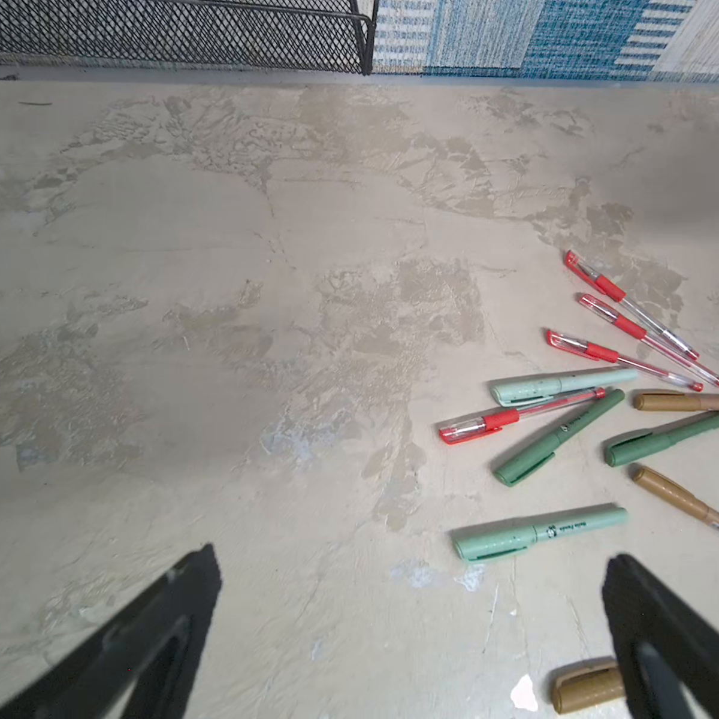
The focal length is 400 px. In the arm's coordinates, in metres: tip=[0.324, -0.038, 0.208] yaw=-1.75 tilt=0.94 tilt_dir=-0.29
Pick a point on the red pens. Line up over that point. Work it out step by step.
Red pens: at (610, 288)
Going straight down, the gripper lands at: (361, 569)
Offset right in the picture ~ 0.228 m
Offset up in the picture ~ 0.221 m
Picture right, in the arm's axes = (cos(yaw), sin(yaw)) = (cos(-1.75), sin(-1.75)) = (-0.178, -0.984)
Picture up, in the arm's axes = (-sin(yaw), cos(yaw)) = (0.984, -0.178)
Move = offset right * picture right + offset up * picture up = 0.228 * (-0.178, -0.984) + 0.221 * (0.984, -0.178) = (0.177, -0.264) m
New position = tip + move = (0.324, -0.038) + (0.177, -0.264) = (0.501, -0.302) m
Length of the move = sqrt(0.177**2 + (-0.264)**2) = 0.318 m
Already lined up (within 0.02 m)? 0.318 >= 0.02, so no
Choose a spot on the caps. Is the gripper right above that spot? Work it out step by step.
Caps: at (485, 543)
Going straight down, the gripper lands at: (361, 569)
Offset right in the picture ~ 0.083 m
Offset up in the picture ~ 0.013 m
Picture right, in the arm's axes = (cos(yaw), sin(yaw)) = (cos(-1.75), sin(-1.75)) = (-0.178, -0.984)
Picture up, in the arm's axes = (-sin(yaw), cos(yaw)) = (0.984, -0.178)
Move = offset right * picture right + offset up * picture up = 0.083 * (-0.178, -0.984) + 0.013 * (0.984, -0.178) = (-0.002, -0.084) m
New position = tip + move = (0.324, -0.038) + (-0.002, -0.084) = (0.322, -0.122) m
Length of the move = sqrt((-0.002)**2 + (-0.084)**2) = 0.084 m
Lined up (within 0.02 m)? 0.084 >= 0.02, so no
